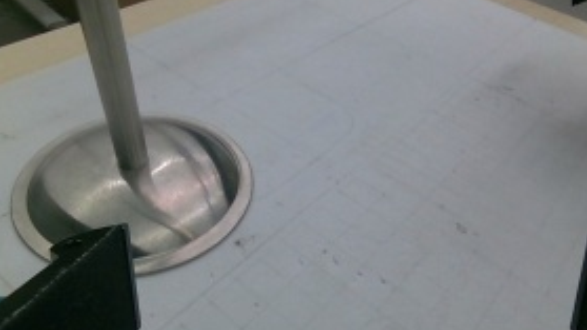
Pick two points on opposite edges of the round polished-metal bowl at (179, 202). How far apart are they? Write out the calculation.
Physical span ≈ 14.3 cm
Opposite edges: (13, 195), (249, 195)
Span in pixels = 249 - 13 = 236 px
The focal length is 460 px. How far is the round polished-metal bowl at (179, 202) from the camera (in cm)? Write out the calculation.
Distance = focal length * physical span / span in pixels = 460 * 14.3 / 236 = 27.9 cm
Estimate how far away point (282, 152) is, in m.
0.34
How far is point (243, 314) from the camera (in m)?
0.24
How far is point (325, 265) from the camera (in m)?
0.27
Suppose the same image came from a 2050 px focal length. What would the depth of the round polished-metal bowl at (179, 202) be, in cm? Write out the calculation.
Distance = focal length * physical span / span in pixels = 2050 * 14.3 / 236 = 124.2 cm
